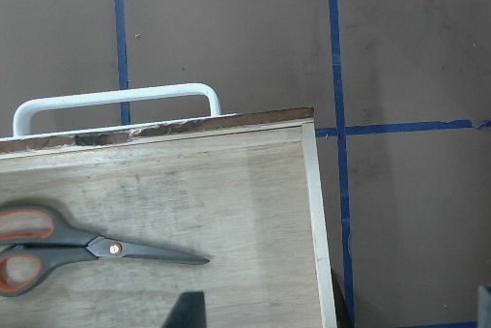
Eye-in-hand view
Checking alignment with the handle near 31,106: does the arm go left or right?
a) right
b) left
Answer: b
Does the end effector need a leftward or rightward shift to align with the scissors?
a) right
b) left
Answer: b
How far does the hand have to reach forward to get level with the handle near 31,106?
a) 21 centimeters
b) 8 centimeters
c) 12 centimeters
Answer: a
